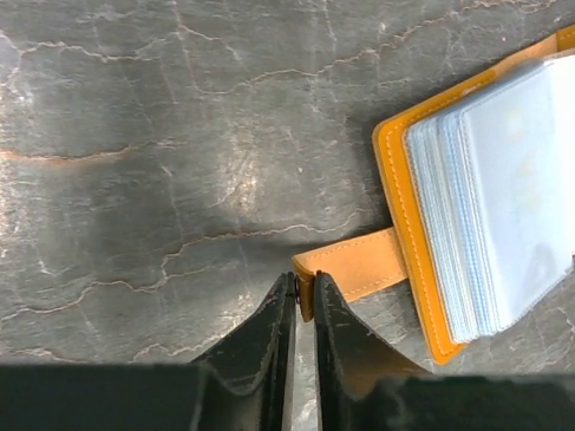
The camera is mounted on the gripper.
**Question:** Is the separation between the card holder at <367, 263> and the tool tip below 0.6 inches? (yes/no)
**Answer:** No.

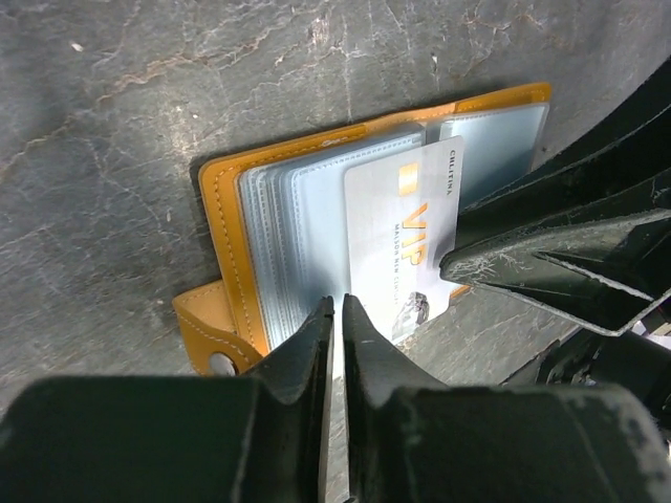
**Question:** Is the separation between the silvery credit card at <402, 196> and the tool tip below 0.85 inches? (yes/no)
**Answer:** No.

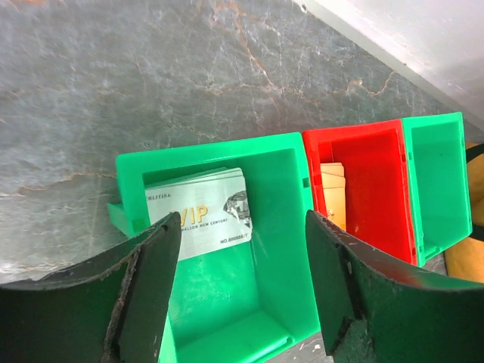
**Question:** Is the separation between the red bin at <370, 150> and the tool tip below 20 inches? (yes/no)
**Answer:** Yes.

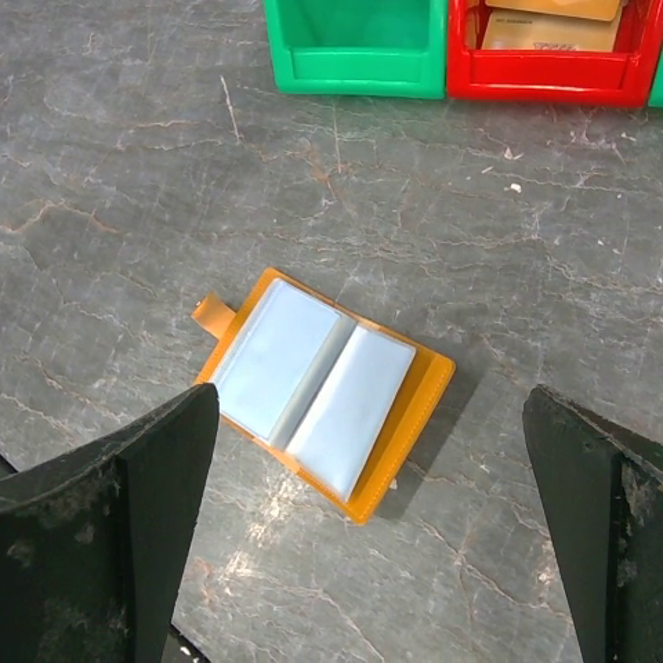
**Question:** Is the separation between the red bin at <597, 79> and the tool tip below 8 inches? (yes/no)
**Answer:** No.

